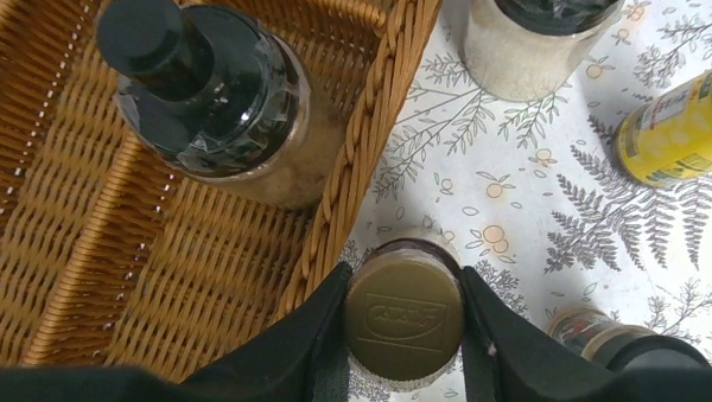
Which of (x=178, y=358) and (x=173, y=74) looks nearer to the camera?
(x=173, y=74)

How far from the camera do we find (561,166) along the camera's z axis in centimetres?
27.2

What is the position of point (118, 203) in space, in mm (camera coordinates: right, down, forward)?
(-107, 1, 244)

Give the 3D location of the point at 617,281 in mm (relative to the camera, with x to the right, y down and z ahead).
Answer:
(143, 44, 262)

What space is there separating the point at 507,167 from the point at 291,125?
0.453 feet

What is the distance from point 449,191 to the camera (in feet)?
0.92

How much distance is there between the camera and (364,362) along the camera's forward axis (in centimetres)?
11.4

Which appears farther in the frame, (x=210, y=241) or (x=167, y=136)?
(x=210, y=241)

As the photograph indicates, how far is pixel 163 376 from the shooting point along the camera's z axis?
284 mm

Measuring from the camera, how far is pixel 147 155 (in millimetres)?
253

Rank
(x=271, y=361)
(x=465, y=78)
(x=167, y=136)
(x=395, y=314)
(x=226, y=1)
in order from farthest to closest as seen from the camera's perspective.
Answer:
(x=465, y=78) → (x=226, y=1) → (x=167, y=136) → (x=395, y=314) → (x=271, y=361)

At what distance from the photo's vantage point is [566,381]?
0.219ft

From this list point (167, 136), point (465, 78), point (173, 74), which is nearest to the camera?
point (173, 74)

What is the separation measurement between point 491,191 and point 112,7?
0.20m

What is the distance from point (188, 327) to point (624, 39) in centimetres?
29.0

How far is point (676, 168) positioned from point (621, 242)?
0.06m

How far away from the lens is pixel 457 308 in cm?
11.3

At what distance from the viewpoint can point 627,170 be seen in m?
0.26

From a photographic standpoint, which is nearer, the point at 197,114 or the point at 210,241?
the point at 197,114

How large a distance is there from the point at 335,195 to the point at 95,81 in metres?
0.17

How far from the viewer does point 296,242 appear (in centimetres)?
28.0

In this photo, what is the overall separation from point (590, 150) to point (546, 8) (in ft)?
0.39

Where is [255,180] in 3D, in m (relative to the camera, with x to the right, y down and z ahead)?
(-0.038, -0.008, 0.202)
